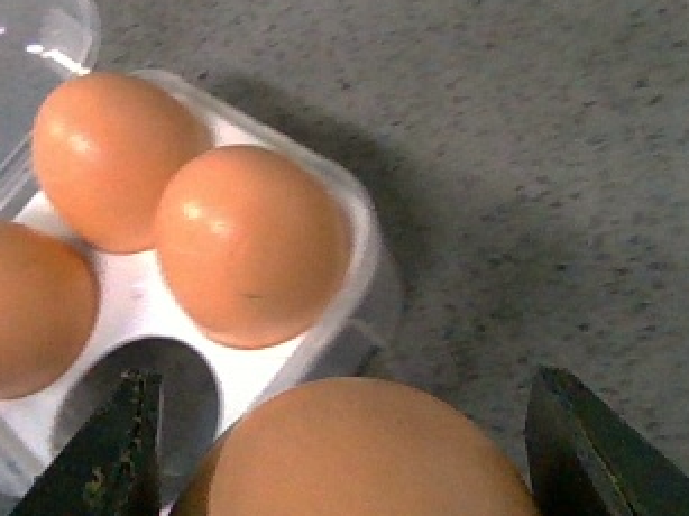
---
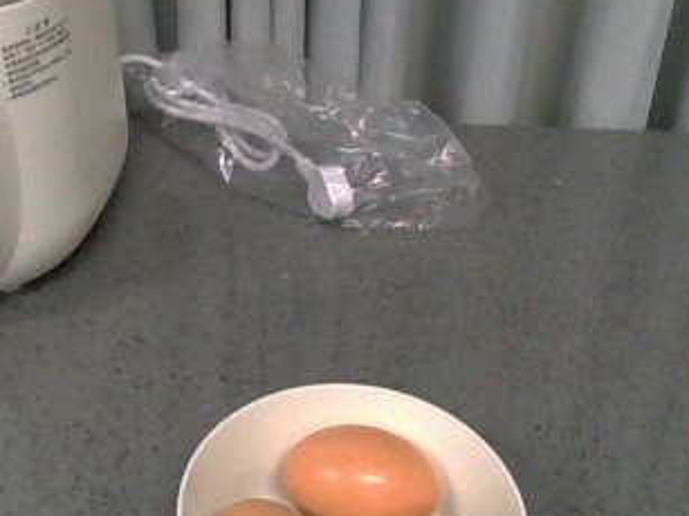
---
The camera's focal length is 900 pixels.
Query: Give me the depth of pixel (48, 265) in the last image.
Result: 18 inches
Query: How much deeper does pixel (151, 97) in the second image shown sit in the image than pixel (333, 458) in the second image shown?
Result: 11 inches
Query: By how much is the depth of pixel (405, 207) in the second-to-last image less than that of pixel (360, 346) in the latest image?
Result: 9 inches
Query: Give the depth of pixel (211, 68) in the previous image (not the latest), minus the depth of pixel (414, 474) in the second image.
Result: -2 inches
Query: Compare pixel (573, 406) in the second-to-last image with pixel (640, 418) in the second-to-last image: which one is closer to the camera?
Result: pixel (573, 406) in the second-to-last image
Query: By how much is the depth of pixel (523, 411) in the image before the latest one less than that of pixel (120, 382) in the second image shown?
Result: 8 inches
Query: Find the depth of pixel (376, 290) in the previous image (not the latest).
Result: 8 inches
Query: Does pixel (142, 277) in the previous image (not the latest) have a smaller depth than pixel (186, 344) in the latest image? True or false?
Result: true
